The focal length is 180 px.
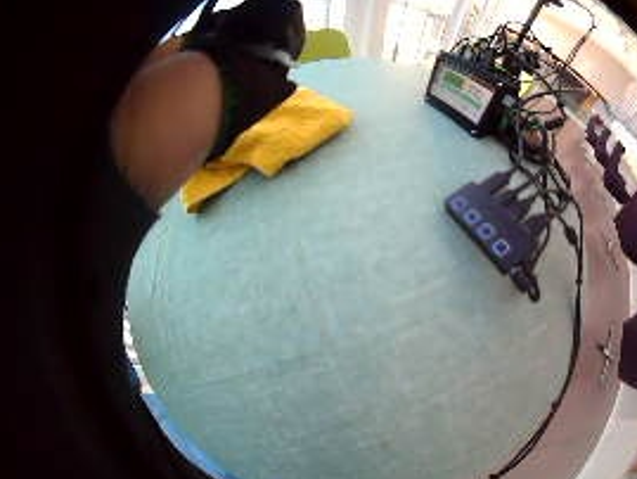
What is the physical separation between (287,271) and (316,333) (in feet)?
0.17

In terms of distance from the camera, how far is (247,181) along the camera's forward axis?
0.692 feet

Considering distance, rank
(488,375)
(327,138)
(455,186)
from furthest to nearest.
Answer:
1. (327,138)
2. (455,186)
3. (488,375)

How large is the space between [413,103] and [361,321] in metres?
0.34

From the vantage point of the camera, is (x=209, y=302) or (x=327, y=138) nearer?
(x=209, y=302)

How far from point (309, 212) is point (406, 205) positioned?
8.9 centimetres

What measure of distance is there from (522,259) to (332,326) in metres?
0.16

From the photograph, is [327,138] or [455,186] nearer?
[455,186]

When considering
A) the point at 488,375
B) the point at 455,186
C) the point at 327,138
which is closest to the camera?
the point at 488,375

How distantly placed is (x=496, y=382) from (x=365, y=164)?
0.785ft

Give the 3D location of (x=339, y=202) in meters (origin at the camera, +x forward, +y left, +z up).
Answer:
(0.164, -0.019, 0.034)

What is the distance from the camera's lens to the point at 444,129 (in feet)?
0.62

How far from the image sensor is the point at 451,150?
0.549 ft

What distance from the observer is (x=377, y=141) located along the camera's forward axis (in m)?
0.19

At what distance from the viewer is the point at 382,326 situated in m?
0.11

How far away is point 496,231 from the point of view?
0.10 m

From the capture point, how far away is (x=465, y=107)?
0.16 metres

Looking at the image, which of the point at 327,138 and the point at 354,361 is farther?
the point at 327,138

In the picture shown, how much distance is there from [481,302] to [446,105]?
296 mm

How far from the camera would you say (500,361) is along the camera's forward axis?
0.227ft

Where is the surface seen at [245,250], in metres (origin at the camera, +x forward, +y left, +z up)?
(0.167, 0.070, -0.009)

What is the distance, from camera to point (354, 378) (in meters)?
0.10

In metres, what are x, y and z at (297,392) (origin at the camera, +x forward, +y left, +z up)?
(0.104, 0.022, -0.109)
